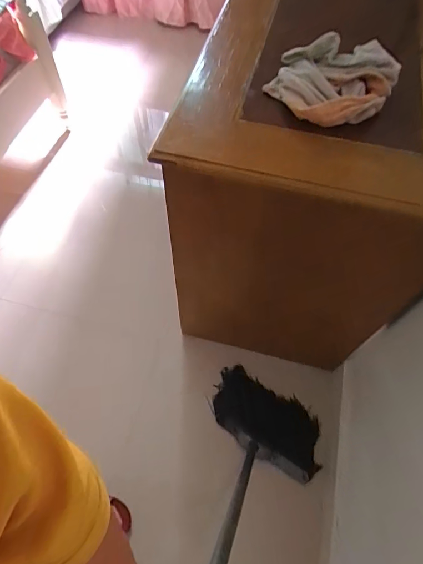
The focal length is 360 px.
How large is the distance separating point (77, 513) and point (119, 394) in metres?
1.293

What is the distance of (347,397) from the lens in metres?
1.058

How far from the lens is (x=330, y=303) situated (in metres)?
0.983

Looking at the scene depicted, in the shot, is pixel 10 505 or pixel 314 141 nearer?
pixel 10 505

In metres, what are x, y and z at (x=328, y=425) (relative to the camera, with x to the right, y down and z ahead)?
(0.347, 0.424, 1.076)

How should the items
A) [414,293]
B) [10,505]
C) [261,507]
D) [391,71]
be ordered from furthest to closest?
[261,507]
[414,293]
[391,71]
[10,505]

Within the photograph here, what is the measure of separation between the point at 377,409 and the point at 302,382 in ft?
0.737

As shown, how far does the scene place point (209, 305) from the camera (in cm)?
102.5

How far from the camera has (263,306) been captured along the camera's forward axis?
996 millimetres

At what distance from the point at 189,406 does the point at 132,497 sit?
1.254 feet

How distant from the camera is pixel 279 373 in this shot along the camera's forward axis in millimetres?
1171

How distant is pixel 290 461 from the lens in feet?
3.502

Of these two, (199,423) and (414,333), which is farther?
(199,423)

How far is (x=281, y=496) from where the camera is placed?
1.044 m

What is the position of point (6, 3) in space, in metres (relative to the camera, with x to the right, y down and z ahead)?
(-0.655, -0.889, 1.164)

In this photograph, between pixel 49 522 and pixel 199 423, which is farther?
pixel 199 423

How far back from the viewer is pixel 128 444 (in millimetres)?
1434

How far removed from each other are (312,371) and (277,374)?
0.108 meters

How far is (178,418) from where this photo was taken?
1.460 meters

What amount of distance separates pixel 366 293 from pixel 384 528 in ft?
1.915

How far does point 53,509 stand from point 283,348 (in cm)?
94.7

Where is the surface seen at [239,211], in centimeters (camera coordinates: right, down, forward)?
(5.8, -14.5, 75.5)

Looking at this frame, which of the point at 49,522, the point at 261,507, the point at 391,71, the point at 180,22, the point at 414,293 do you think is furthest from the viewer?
the point at 180,22
